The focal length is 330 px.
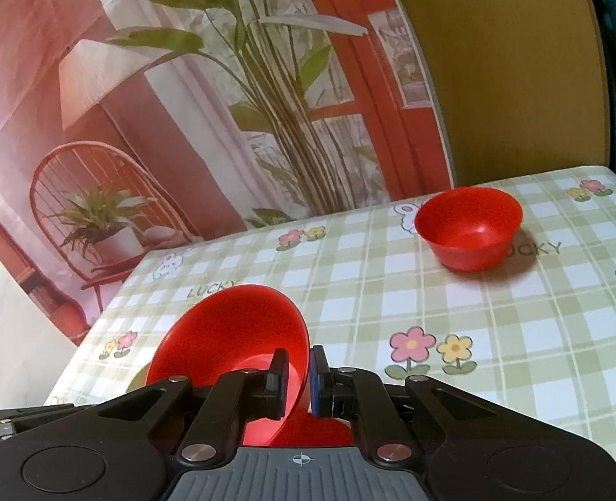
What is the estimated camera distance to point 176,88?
45.7cm

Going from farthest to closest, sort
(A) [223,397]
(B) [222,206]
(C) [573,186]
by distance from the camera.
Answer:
(B) [222,206], (C) [573,186], (A) [223,397]

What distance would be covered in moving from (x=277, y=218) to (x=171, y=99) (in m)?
0.289

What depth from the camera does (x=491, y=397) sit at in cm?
20.5

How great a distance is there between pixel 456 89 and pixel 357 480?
1.609 feet

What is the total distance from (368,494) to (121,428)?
0.052 m

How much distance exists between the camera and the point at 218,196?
604mm

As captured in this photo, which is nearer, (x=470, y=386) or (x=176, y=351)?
(x=176, y=351)

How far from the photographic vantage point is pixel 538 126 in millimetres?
394

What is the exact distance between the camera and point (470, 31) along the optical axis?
347 mm

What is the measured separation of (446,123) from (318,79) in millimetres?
194

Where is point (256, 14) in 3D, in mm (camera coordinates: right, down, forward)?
(-66, -328, 375)

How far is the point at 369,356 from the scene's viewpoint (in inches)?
11.18

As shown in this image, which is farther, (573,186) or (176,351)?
(573,186)

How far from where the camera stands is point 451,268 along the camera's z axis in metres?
0.332

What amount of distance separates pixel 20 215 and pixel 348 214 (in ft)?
2.693

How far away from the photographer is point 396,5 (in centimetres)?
33.9

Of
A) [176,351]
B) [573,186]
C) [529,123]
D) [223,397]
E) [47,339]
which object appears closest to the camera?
[223,397]

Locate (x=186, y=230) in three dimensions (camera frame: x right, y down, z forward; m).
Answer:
(-0.256, -0.046, 0.672)

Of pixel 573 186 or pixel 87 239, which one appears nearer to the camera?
pixel 573 186

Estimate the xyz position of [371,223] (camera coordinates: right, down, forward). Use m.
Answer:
(0.088, -0.038, 0.460)

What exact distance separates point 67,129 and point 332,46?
504 millimetres

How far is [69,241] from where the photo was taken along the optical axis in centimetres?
69.1
